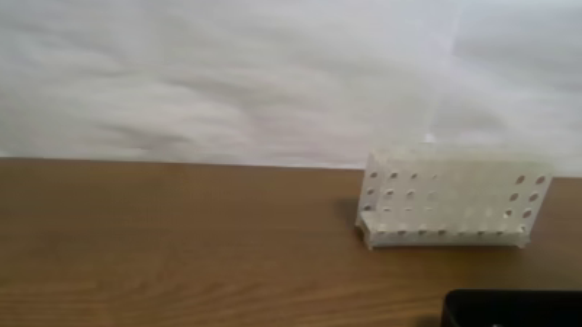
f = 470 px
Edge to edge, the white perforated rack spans 10.0cm.
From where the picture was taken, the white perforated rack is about 46.1cm away.
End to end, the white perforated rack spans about 18.6cm.
